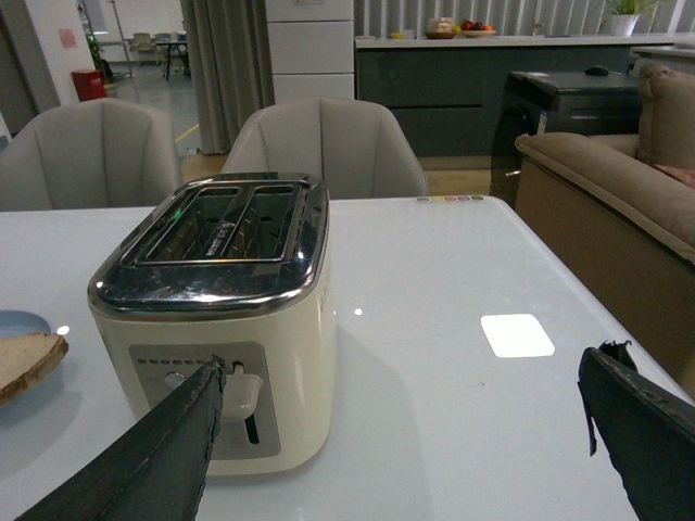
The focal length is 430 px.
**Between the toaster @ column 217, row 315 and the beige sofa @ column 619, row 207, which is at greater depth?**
The beige sofa, it's more distant.

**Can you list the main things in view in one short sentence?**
A cream toaster and a plate with bread sit on a white table, with grey chairs, a brown sofa, a curtain and a kitchen counter behind.

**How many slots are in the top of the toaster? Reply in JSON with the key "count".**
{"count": 2}

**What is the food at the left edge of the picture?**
A slice of bread

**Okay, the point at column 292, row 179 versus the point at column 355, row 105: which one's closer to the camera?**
The point at column 292, row 179, by the look of it.

